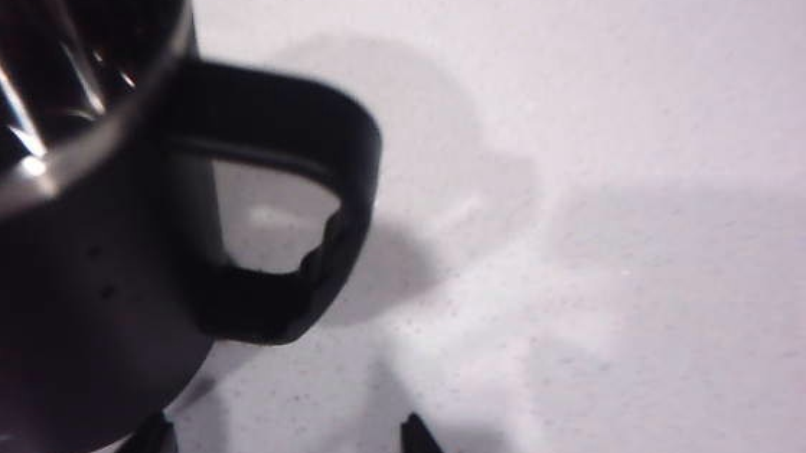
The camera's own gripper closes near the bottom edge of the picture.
Current distance from fingertips to the mug (cm)? -> 4.2 cm.
